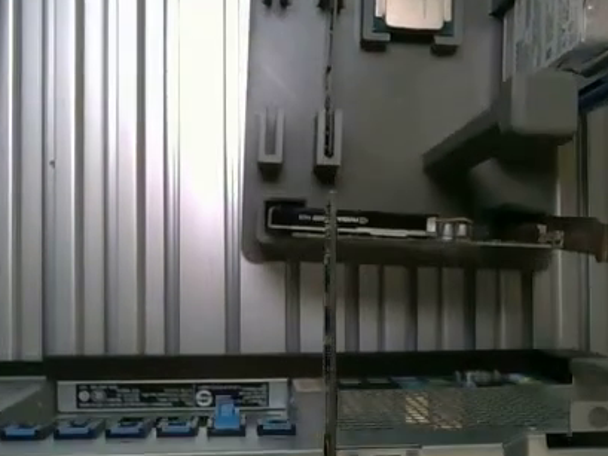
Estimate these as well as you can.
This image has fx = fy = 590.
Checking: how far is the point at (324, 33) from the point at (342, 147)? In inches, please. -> 3.0 in
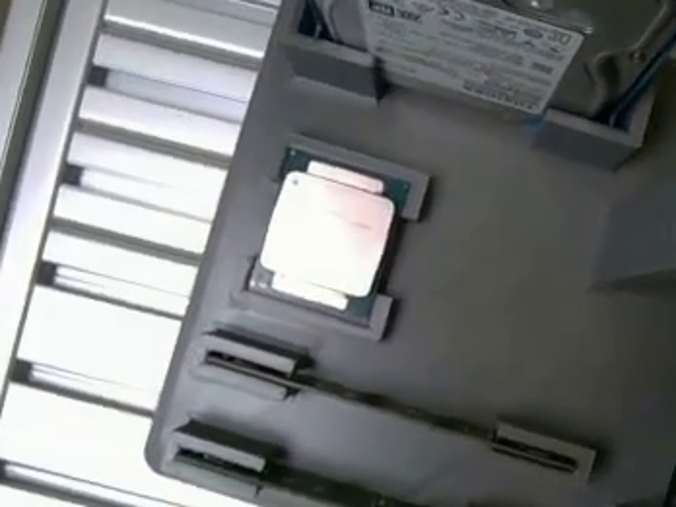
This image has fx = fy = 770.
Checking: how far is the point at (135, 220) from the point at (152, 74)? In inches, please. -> 2.3 in
